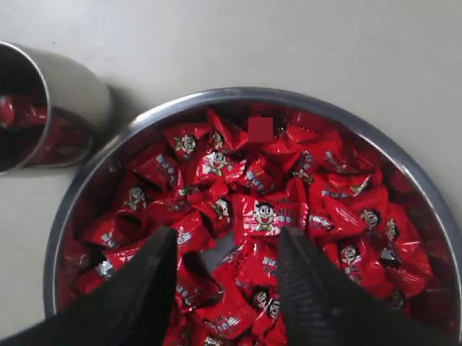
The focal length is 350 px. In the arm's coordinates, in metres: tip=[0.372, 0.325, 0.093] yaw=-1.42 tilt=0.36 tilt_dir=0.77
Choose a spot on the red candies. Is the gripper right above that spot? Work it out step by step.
Red candies: at (263, 212)
Spot straight below the gripper: (256, 206)
Gap right in the picture ≈ 0.005 m
Gap up in the picture ≈ -0.003 m
Picture right, in the arm's axes = (cos(yaw), sin(yaw)) = (cos(-1.42), sin(-1.42)) = (0.150, -0.989)
Picture up, in the arm's axes = (-sin(yaw), cos(yaw)) = (0.989, 0.150)
Move = gap right × picture right + gap up × picture up = 0.005 × (0.150, -0.989) + (-0.003) × (0.989, 0.150) = (-0.002, -0.005) m
Goal = tip + move = (0.372, 0.325) + (-0.002, -0.005) = (0.370, 0.320) m
Distance to move = √((-0.002)² + (-0.005)²) = 0.005 m
Lined up (within 0.02 m)? 0.005 < 0.02, so yes
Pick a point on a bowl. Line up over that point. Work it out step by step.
Bowl: at (426, 195)
Spot straight below the gripper: (256, 206)
Gap right in the picture ≈ 0.086 m
Gap up in the picture ≈ 0.011 m
Picture right, in the arm's axes = (cos(yaw), sin(yaw)) = (cos(-1.42), sin(-1.42)) = (0.150, -0.989)
Picture up, in the arm's axes = (-sin(yaw), cos(yaw)) = (0.989, 0.150)
Move = gap right × picture right + gap up × picture up = 0.086 × (0.150, -0.989) + 0.011 × (0.989, 0.150) = (0.024, -0.083) m
Goal = tip + move = (0.372, 0.325) + (0.024, -0.083) = (0.396, 0.242) m
Distance to move = √(0.024² + (-0.083)²) = 0.086 m
Already lined up (within 0.02 m)? 0.086 ≥ 0.02, so no
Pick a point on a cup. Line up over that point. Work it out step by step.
Cup: at (69, 94)
Spot straight below the gripper: (256, 206)
Gap right in the picture ≈ -0.090 m
Gap up in the picture ≈ 0.057 m
Picture right, in the arm's axes = (cos(yaw), sin(yaw)) = (cos(-1.42), sin(-1.42)) = (0.150, -0.989)
Picture up, in the arm's axes = (-sin(yaw), cos(yaw)) = (0.989, 0.150)
Move = gap right × picture right + gap up × picture up = -0.090 × (0.150, -0.989) + 0.057 × (0.989, 0.150) = (0.043, 0.098) m
Goal = tip + move = (0.372, 0.325) + (0.043, 0.098) = (0.415, 0.423) m
Distance to move = √(0.043² + 0.098²) = 0.107 m
Already lined up (within 0.02 m)? 0.107 ≥ 0.02, so no
